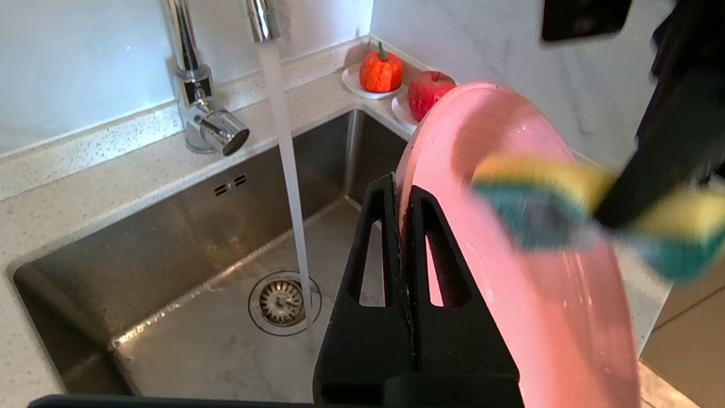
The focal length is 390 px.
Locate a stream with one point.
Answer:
(288, 169)

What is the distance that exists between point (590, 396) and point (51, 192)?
0.570 metres

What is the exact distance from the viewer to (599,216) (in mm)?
154

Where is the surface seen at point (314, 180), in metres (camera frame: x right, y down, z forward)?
(-0.089, -0.042, 0.710)

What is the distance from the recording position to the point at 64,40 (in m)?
0.406

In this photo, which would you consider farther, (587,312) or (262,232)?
(262,232)

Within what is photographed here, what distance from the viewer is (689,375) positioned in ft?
3.456

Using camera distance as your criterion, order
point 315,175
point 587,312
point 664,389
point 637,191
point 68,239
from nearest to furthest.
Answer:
point 637,191
point 587,312
point 68,239
point 315,175
point 664,389

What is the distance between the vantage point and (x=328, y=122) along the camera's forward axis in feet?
2.114

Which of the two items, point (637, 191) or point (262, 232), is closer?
point (637, 191)

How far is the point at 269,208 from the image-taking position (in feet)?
2.177

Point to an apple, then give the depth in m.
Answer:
(427,91), 0.590 m

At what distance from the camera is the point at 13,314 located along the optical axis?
356mm

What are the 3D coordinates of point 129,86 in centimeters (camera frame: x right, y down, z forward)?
(-29.1, -14.7, 47.9)

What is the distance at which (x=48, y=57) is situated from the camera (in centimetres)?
40.5

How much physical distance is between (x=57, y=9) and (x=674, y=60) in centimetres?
51.2

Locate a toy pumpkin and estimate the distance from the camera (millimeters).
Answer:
(381,71), 650 millimeters

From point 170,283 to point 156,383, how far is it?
0.472ft

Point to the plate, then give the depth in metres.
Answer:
[543,334], 0.218 metres

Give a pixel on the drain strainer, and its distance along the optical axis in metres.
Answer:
(282, 302), 0.663 metres

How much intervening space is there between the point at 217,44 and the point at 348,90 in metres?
0.235

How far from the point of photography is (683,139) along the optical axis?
14.2cm
